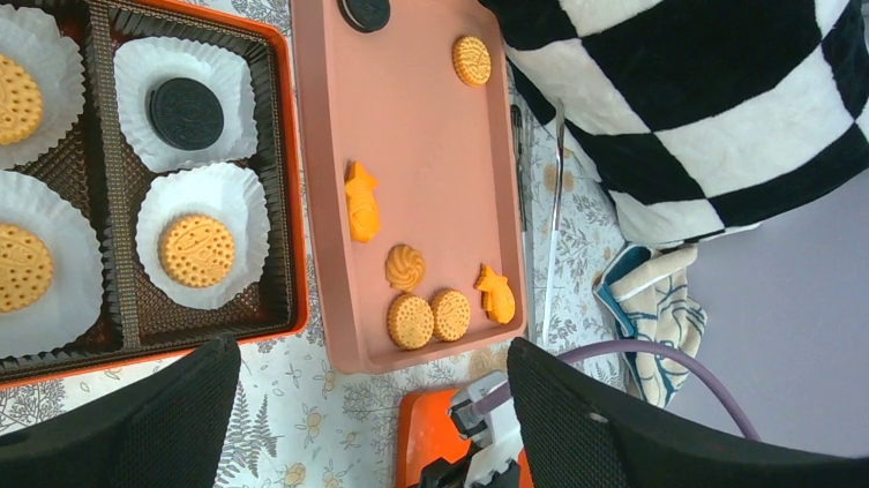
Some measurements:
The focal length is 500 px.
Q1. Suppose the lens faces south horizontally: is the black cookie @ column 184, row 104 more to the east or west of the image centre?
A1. east

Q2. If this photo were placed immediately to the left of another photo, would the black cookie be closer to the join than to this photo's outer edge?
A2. no

